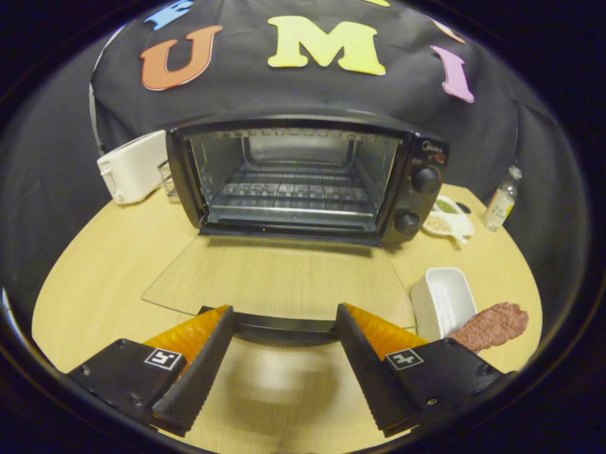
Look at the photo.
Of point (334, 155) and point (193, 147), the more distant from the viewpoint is point (334, 155).
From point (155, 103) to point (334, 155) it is 62.9 cm.
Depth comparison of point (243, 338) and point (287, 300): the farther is point (287, 300).
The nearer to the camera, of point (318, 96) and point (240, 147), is point (240, 147).
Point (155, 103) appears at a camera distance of 40.7 cm.
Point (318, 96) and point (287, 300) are 59.4 cm apart.
